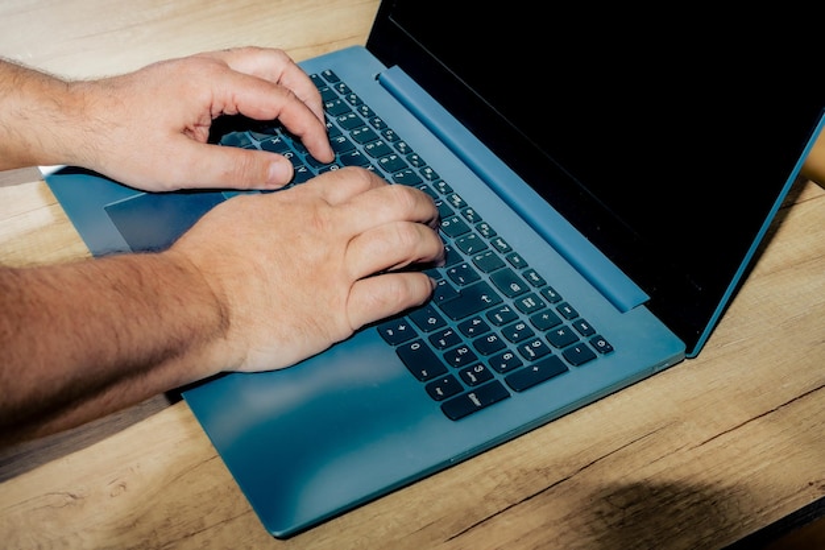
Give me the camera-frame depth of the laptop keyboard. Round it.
Maybe 75 centimetres.

